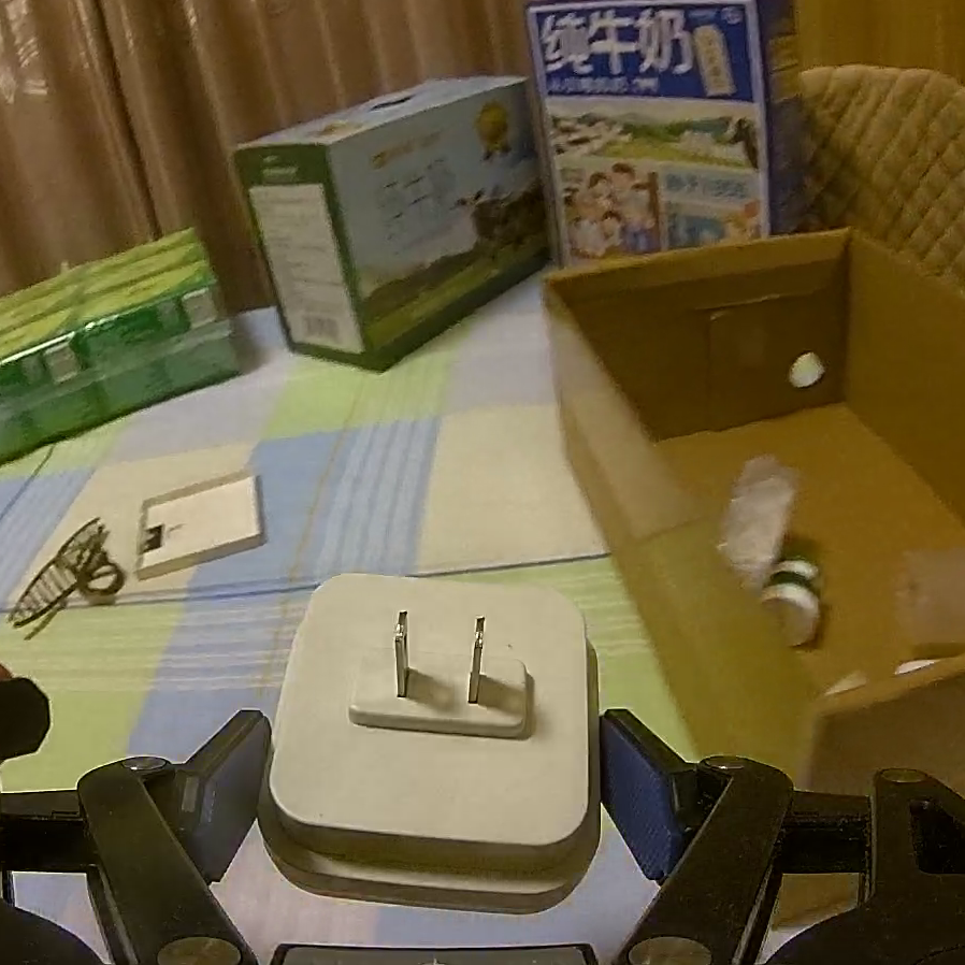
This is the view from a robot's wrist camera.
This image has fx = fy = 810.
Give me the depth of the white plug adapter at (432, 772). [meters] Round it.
0.12 meters
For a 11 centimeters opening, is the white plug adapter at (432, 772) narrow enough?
yes
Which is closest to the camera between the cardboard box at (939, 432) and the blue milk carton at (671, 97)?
the cardboard box
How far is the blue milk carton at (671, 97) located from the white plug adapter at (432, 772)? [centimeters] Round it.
64 centimeters
